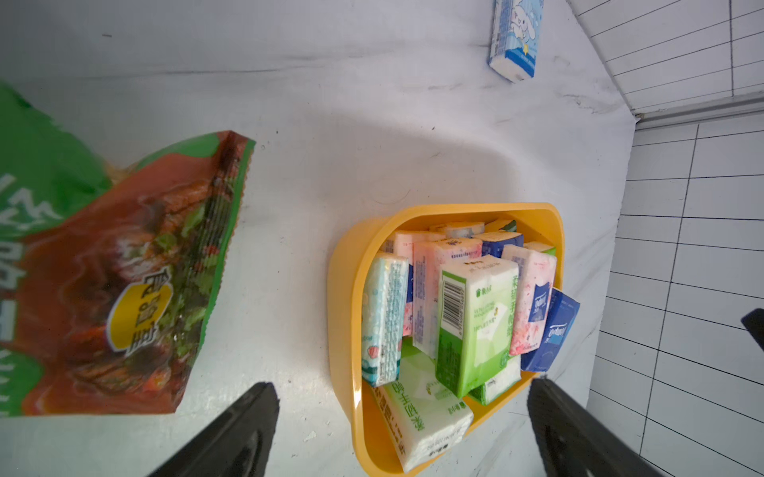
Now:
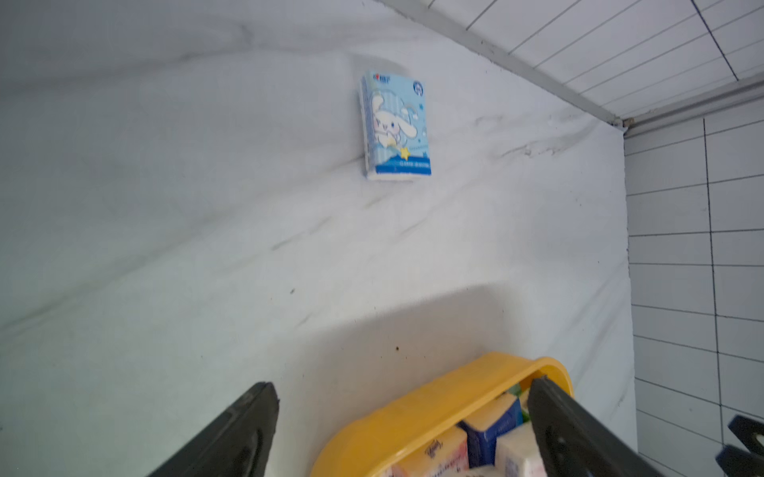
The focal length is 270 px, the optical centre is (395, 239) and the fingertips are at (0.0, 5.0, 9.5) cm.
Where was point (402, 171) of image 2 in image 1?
[519, 63]
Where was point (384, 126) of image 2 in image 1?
[519, 20]
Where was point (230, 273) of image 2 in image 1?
[404, 92]
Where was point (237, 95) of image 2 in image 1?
out of view
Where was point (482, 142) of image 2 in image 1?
[555, 77]
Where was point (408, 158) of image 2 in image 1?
[526, 54]
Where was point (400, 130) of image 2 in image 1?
[527, 29]
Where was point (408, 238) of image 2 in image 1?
[500, 127]
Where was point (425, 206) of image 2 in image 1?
[514, 108]
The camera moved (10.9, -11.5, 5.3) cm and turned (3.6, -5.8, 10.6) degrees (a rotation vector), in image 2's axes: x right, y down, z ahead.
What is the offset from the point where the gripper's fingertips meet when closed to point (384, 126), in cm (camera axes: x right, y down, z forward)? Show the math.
Same point in image 1: (519, 20)
Lens distortion: small
With the camera's turn undone = (519, 20) rotated by (-3.6, 5.8, -10.6) degrees = (505, 17)
Parallax in x = 505 − 384 = 121 px
Pixels from centre = 505 − 395 = 110 px
Depth = (focal length × move right − pixels from centre × move ahead) ÷ parallax = (270 × 10.9 − 110 × 5.3) ÷ 121 = (2943 − 583) ÷ 121 = 2360 ÷ 121 = 19.5 cm
Right of the camera ≈ -0.8 cm
Down from the camera ≈ -7.7 cm
From the fingertips = (right, down, depth) − fingertips = (-0.8, -7.7, 19.5) − (0.0, 5.0, 9.5) = (-0.8, -12.7, 10.0) cm
Would closing now pinch that exact spot? no
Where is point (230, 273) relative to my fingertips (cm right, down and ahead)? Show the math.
Same point in image 1: (404, 92)
Lens distortion: small
With the camera's turn undone = (404, 92) rotated by (-3.6, 5.8, -10.6) degrees = (406, 111)
Parallax in x = 406 − 230 = 176 px
Pixels from centre = 406 − 395 = 11 px
Depth = (focal length × move right − pixels from centre × move ahead) ÷ parallax = (270 × 10.9 − 11 × 5.3) ÷ 176 = (2943 − 58.3) ÷ 176 = 2884.7 ÷ 176 = 16.4 cm
Right of the camera ≈ -10.1 cm
Down from the camera ≈ 1.9 cm
From the fingertips = (right, down, depth) − fingertips = (-10.1, 1.9, 16.4) − (0.0, 5.0, 9.5) = (-10.1, -3.1, 6.9) cm
Would closing now pinch that exact spot? no
